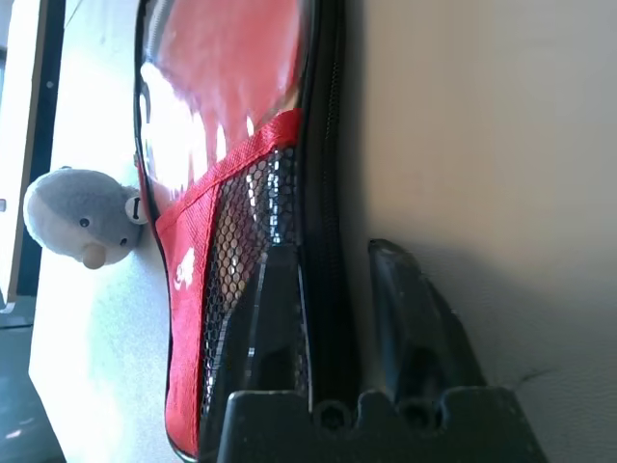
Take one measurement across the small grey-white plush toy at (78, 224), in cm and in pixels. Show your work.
Actual size ≈ 6.8 cm
Edges: (65, 255), (103, 172)
Size in pixels = √((103 − 65)² + (255 − 172)²) = 91 px
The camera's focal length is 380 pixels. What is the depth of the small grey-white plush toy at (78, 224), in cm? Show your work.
Distance = focal length × actual size / size in pixels = 380 × 6.8 / 91 = 28.4 cm
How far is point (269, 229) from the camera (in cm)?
12.8
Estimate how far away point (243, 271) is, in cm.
13.8
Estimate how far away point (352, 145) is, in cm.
12.8
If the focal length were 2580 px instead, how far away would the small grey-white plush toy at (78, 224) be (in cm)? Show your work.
Distance = focal length × actual size / size in pixels = 2580 × 6.8 / 91 = 192.8 cm
